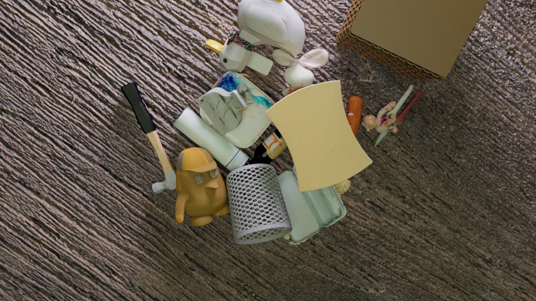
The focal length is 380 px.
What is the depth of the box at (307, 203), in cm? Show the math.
Opposite edges: (285, 170), (316, 233)
Actual size across the line of sight ≈ 19.7 cm
Size in pixels = √((316 − 285)² + (233 − 170)²) = 70 px
Depth = focal length × actual size ÷ size in pixels = 380 × 19.7 ÷ 70 = 106.9 cm
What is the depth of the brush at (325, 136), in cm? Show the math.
Opposite edges: (299, 89), (339, 182)
Actual size across the line of sight ≈ 25.7 cm
Size in pixels = √((339 − 299)² + (182 − 89)²) = 101 px
Depth = focal length × actual size ÷ size in pixels = 380 × 25.7 ÷ 101 = 96.7 cm
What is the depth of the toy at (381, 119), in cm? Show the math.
Opposite edges: (362, 119), (396, 118)
Actual size across the line of sight ≈ 9.3 cm
Size in pixels = √((396 − 362)² + (119 − 118)²) = 34 px
Depth = focal length × actual size ÷ size in pixels = 380 × 9.3 ÷ 34 = 103.9 cm
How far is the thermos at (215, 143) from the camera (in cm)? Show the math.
Opposite edges: (179, 115), (242, 166)
Actual size across the line of sight ≈ 23.2 cm
Size in pixels = √((242 − 179)² + (166 − 115)²) = 81 px
Depth = focal length × actual size ÷ size in pixels = 380 × 23.2 ÷ 81 = 108.8 cm
